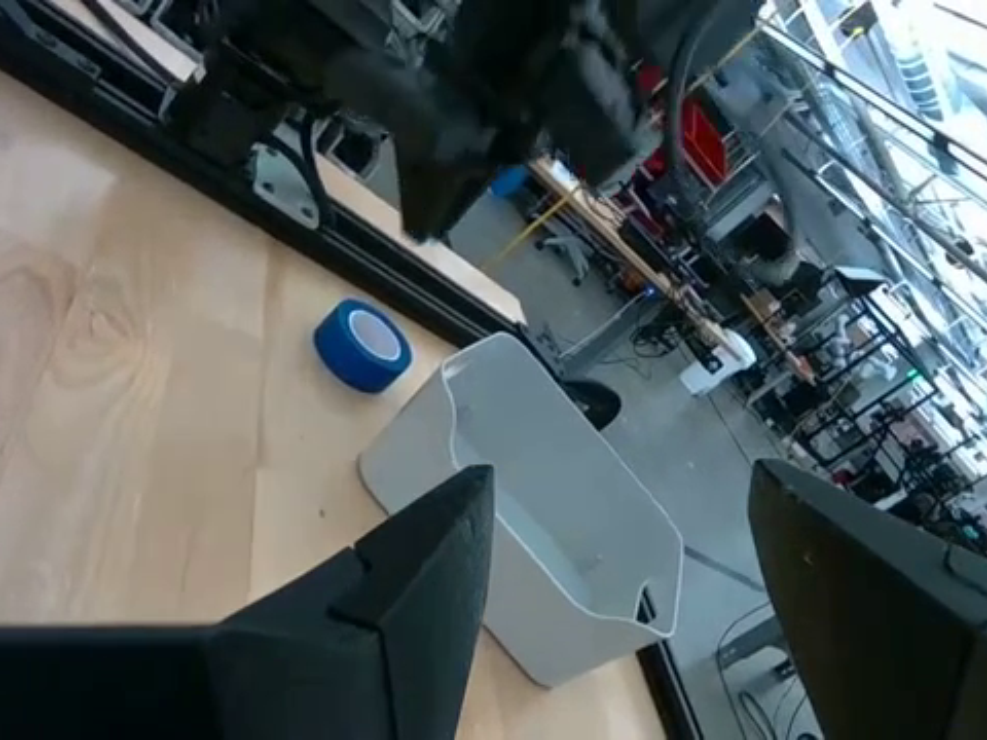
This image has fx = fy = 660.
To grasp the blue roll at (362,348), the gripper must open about 2 inches.
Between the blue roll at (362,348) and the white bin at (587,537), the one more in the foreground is the blue roll.
